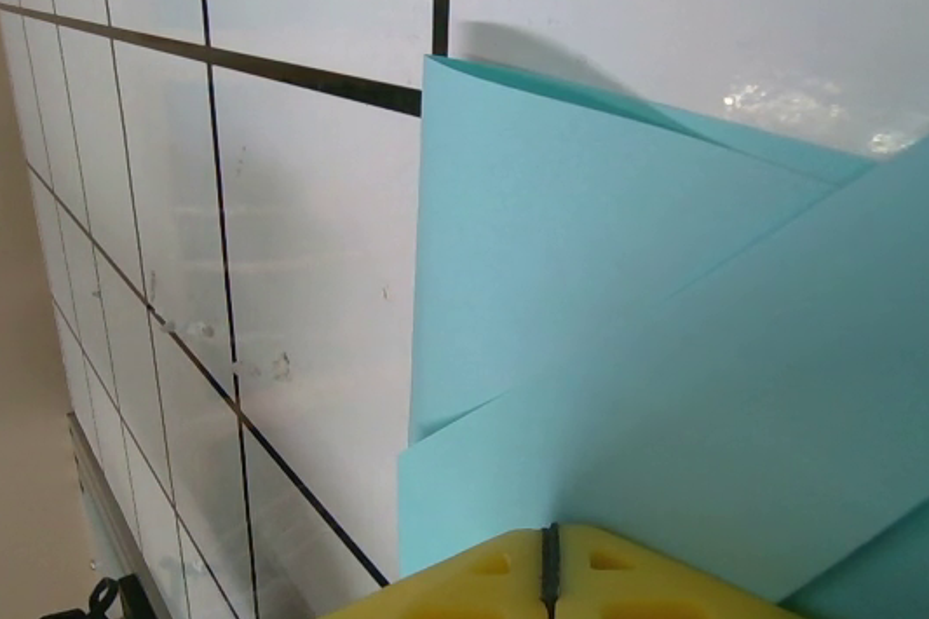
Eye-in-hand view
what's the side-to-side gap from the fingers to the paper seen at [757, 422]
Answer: 0.020 metres to the right.
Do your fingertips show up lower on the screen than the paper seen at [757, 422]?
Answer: Yes.
